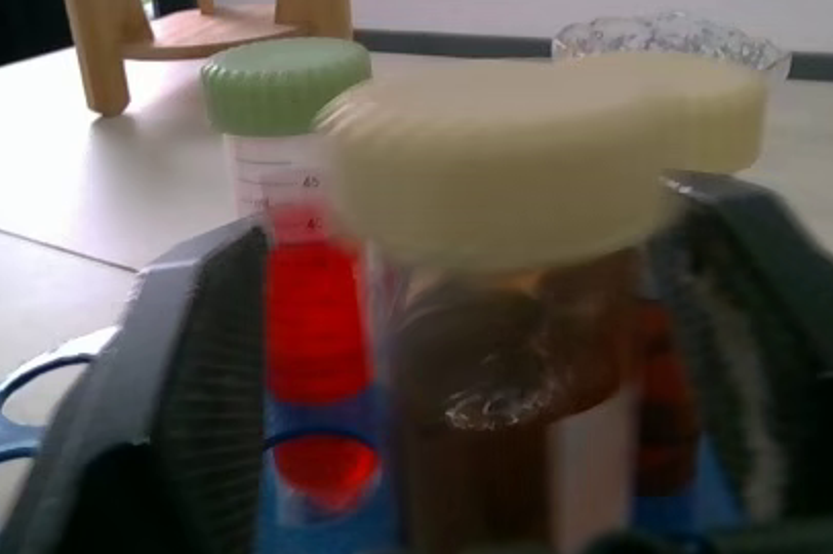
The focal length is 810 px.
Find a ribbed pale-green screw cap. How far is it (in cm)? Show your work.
Position in the image: (267, 89)
Opposite edges: (205, 96), (369, 78)
Apparent size = sqrt((369 - 205)^2 + (96 - 78)^2) = 165 px
Real size ≈ 3.4 cm
Distance = focal length * real size / apparent size = 810 * 3.4 / 165 = 16.7 cm
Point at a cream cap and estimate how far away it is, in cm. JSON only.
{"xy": [483, 165], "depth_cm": 8.2}
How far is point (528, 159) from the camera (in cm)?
8.1
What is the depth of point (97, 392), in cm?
6.8
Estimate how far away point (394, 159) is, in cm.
8.5
